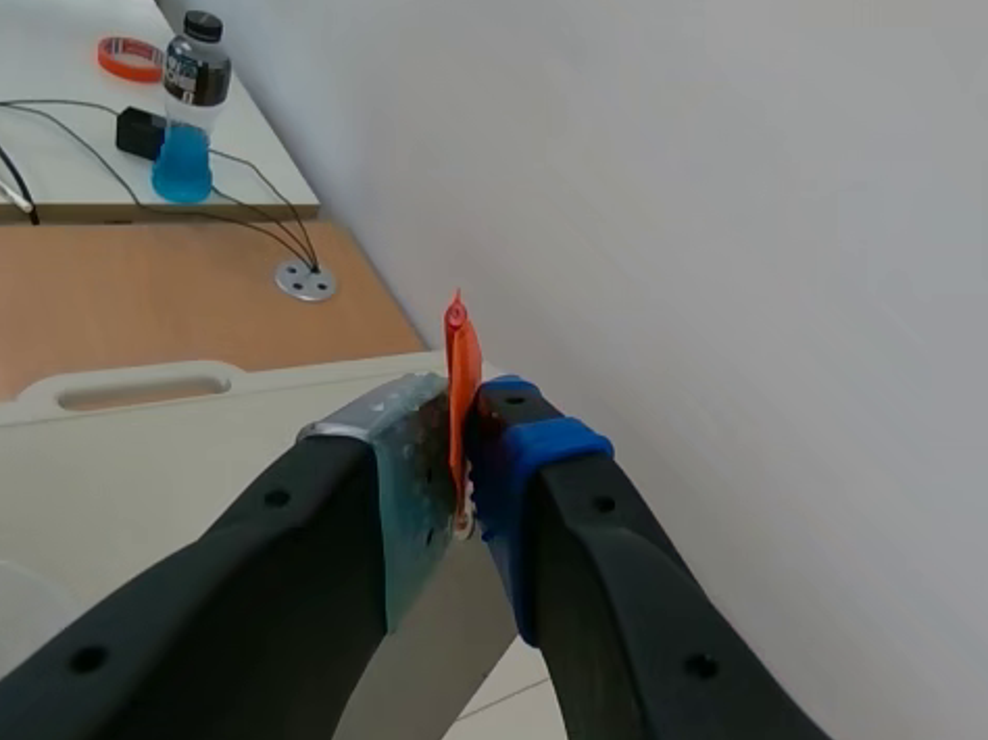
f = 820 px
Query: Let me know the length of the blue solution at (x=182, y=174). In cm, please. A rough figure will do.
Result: I make the blue solution at (x=182, y=174) about 9 cm.
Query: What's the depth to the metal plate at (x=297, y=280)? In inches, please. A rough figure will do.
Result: 39 in from the camera.
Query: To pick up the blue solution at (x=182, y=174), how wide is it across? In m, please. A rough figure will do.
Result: 0.06 m or so.
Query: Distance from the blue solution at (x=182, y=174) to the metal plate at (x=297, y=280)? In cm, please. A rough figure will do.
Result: approx 19 cm
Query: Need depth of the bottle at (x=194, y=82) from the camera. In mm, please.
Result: About 891 mm from the camera.
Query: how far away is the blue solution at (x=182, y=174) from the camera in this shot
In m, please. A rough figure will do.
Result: It's 0.98 m away.
